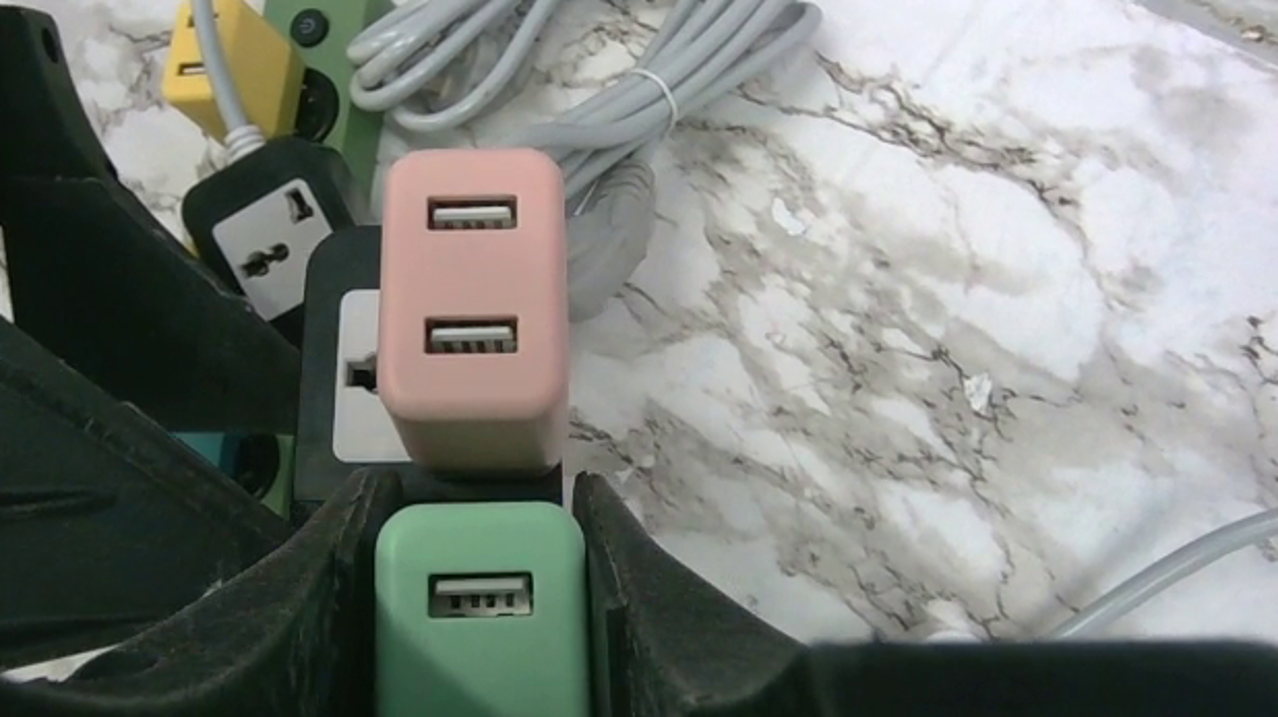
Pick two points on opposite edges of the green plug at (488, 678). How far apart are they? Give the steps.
Physical span ~ 2.5 cm
Endpoints: (378, 680), (588, 677)
Apparent span = sqrt((588 - 378)**2 + (680 - 677)**2) = 210 px
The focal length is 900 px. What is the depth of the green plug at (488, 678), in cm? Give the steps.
Distance = focal length * physical span / apparent span = 900 * 2.5 / 210 = 10.7 cm
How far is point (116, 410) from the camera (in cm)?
13.3
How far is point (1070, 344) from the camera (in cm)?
28.9
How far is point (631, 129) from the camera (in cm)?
30.8
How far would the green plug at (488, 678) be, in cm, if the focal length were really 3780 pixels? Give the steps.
Distance = focal length * physical span / apparent span = 3780 * 2.5 / 210 = 45.0 cm
